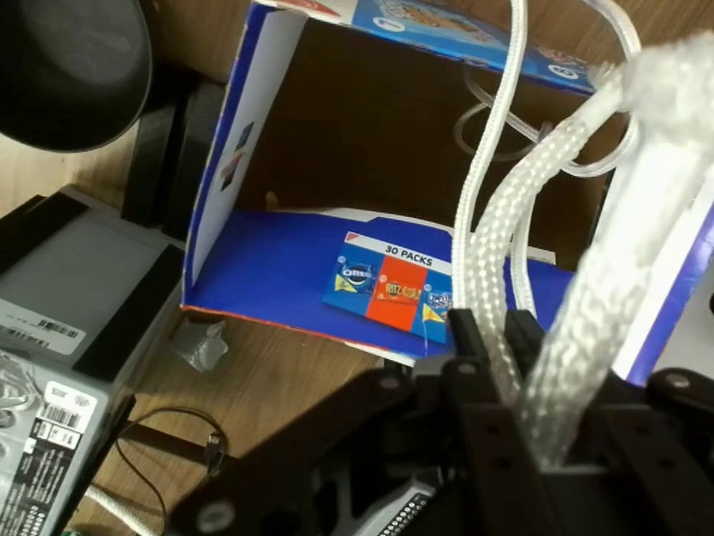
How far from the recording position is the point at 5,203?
1.788ft

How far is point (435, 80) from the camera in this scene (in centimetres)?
45.1

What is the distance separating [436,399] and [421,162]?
1.278 ft

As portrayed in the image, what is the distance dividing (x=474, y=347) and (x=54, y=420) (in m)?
0.352

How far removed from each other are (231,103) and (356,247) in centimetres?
10.8

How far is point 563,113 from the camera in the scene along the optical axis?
0.451 metres

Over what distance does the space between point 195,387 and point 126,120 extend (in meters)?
0.333

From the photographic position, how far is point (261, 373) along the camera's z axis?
24.88 inches

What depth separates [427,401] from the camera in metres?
0.121

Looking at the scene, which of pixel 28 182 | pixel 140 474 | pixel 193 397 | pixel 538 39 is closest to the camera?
pixel 538 39

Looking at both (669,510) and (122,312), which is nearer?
(669,510)

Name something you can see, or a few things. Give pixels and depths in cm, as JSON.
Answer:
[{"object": "black pan", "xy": [76, 71], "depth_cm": 46.5}]

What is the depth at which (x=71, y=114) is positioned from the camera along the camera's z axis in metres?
0.462

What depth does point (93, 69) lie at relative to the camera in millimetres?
463

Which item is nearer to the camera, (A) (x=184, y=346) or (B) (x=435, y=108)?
(B) (x=435, y=108)

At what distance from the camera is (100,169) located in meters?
0.519

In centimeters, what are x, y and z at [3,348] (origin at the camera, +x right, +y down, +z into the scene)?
(-22.3, 5.1, 36.1)

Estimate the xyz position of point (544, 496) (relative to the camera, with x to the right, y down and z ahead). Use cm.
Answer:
(2.7, 3.3, 7.6)
